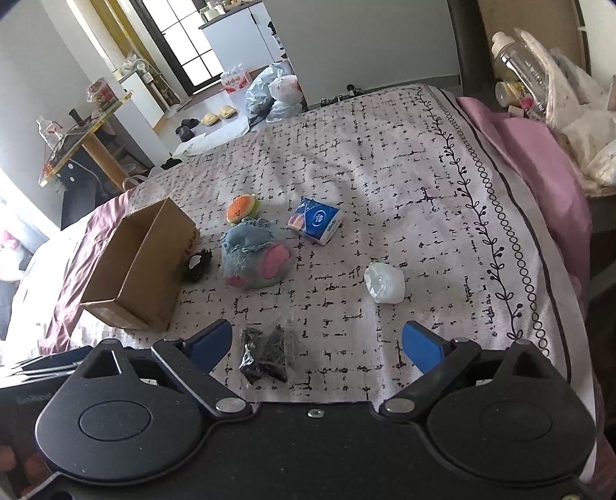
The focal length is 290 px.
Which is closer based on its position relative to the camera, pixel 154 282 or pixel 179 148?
pixel 154 282

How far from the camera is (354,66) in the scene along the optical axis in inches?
49.50

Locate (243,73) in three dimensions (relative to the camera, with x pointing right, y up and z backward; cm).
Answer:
(-64.8, 159.0, -211.6)

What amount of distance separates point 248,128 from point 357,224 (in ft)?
4.969

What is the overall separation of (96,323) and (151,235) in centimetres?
28.2

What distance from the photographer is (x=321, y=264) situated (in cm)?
35.5

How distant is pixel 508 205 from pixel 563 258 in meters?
0.103

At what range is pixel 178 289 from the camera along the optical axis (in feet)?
1.303

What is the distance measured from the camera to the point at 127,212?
2.196ft

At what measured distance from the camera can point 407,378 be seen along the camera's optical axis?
0.238 metres

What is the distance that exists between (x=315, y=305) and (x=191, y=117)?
2.625 m

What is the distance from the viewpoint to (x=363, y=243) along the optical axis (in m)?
0.346

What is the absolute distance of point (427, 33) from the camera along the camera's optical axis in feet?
3.489

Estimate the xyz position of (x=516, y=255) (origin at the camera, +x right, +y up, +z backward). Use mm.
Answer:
(216, -3, -257)

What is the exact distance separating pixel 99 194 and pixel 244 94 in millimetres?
1485

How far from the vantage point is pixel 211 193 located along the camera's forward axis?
1.817 feet

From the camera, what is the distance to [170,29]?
2.051 m

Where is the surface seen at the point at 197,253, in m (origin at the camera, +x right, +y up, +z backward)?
(-0.189, 0.000, -0.429)

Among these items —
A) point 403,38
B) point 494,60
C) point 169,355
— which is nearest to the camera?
point 169,355

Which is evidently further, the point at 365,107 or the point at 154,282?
the point at 365,107

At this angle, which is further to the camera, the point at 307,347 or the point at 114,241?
the point at 114,241

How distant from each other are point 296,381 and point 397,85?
154.9 cm

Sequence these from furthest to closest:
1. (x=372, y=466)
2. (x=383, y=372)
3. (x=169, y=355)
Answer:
(x=383, y=372)
(x=169, y=355)
(x=372, y=466)
